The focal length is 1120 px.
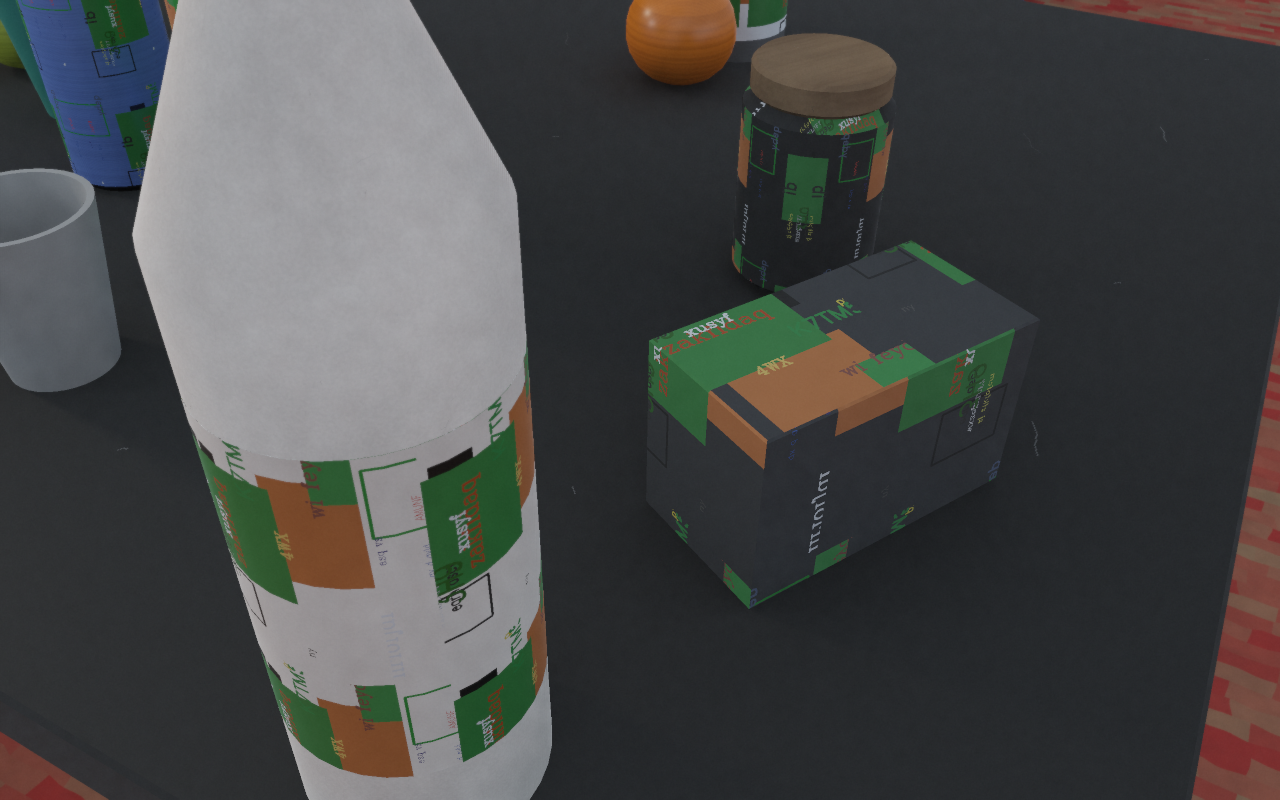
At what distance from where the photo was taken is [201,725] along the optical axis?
0.350 meters

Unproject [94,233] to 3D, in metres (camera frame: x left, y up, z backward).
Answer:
(0.222, 0.068, -0.456)

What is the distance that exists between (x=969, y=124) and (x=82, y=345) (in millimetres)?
511

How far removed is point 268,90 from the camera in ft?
0.622

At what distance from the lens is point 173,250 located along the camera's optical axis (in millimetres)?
203

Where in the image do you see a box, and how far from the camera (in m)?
(830, 414), 0.351 m

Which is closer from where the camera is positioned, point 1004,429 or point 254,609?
point 254,609

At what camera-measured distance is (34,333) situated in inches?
17.92

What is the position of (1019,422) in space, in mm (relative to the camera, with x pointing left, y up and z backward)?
(-158, -9, -469)

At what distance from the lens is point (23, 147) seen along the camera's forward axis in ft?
2.151

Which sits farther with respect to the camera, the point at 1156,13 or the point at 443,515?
the point at 1156,13

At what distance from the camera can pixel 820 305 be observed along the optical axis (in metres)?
0.398

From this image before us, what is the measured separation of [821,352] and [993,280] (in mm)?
216

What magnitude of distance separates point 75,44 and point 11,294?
185 mm

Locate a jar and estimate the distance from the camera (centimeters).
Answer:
[811,157], 48.6 centimeters

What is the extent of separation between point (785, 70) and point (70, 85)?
366 mm

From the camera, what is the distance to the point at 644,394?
0.481m

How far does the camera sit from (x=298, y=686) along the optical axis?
0.276 meters

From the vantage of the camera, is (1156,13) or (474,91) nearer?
(474,91)
